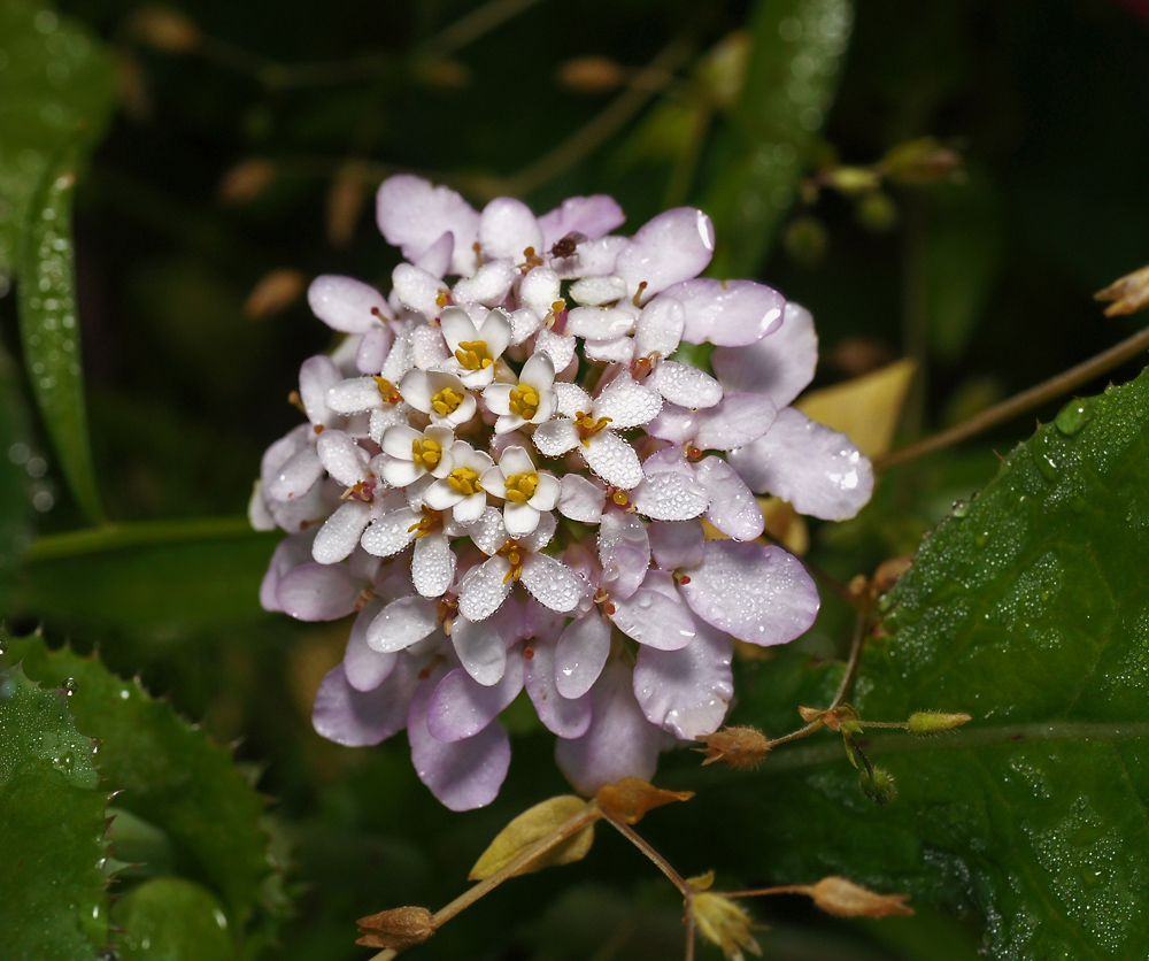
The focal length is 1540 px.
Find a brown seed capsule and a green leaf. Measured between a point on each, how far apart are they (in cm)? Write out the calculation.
Brown seed capsule: at (856, 900), depth ≈ 9.6 cm
Green leaf: at (56, 328), depth ≈ 13.0 cm
Difference in the image plane ≈ 7.3 cm
Depth difference = 13.0 - 9.6 = 3.4 cm
Total distance = √(difference in the image plane² + depth difference²) = √(7.3² + 3.4²) = 8.1 cm
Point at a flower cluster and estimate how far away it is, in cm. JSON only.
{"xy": [545, 484], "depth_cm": 9.9}
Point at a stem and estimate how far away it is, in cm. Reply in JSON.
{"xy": [137, 536], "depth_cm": 13.8}
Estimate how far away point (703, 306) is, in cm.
10.4
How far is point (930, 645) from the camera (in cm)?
10.8
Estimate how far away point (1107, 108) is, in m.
0.154
